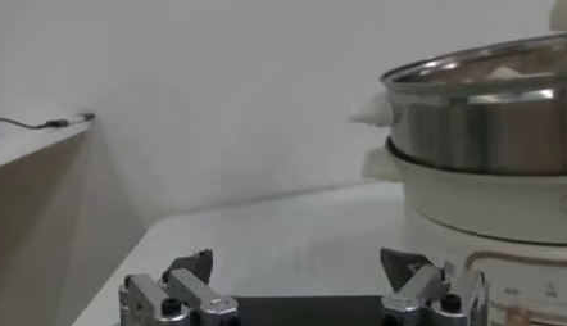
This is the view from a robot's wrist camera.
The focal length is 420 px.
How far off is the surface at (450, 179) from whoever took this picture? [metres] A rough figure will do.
about 0.35 m
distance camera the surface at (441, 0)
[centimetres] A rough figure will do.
about 69 cm
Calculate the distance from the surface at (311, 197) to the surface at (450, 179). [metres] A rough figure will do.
about 0.43 m
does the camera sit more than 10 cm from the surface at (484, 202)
yes
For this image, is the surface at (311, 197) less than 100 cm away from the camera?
yes
